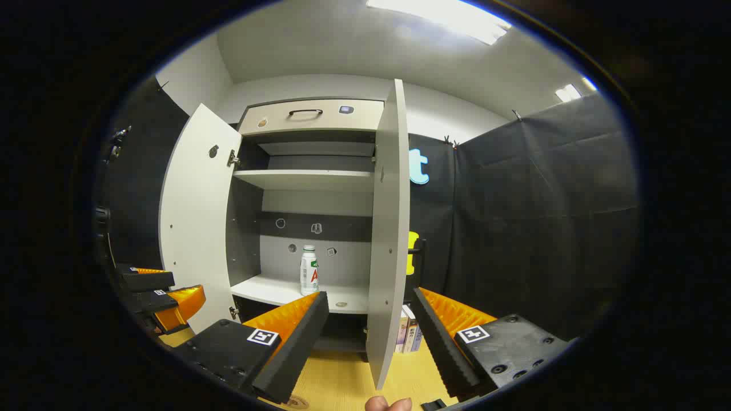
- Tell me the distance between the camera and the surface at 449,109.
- Roughly 116.8 cm.
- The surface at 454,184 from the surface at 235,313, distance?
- It's about 113.9 cm.
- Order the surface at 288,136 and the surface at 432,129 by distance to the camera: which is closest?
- That would be the surface at 288,136.
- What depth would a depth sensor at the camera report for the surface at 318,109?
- It's about 42.4 cm away.
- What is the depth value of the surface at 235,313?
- About 36.7 cm.
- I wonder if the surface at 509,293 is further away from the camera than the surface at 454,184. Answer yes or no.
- no
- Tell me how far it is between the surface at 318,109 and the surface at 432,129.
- My estimate is 91.1 cm.
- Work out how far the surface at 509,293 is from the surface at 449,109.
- It's about 146.4 cm.
